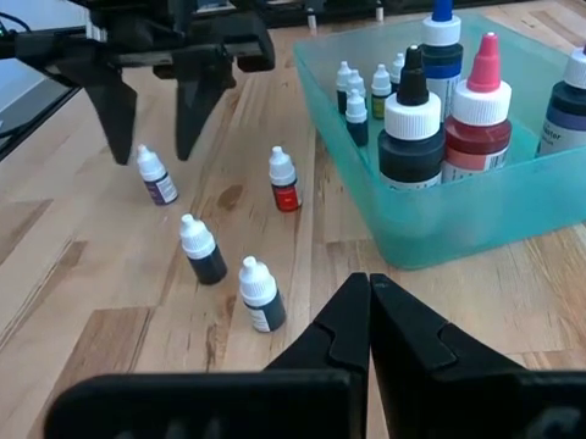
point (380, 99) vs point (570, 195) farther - point (380, 99)
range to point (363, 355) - 6.2 centimetres
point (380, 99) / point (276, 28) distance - 35.7 centimetres
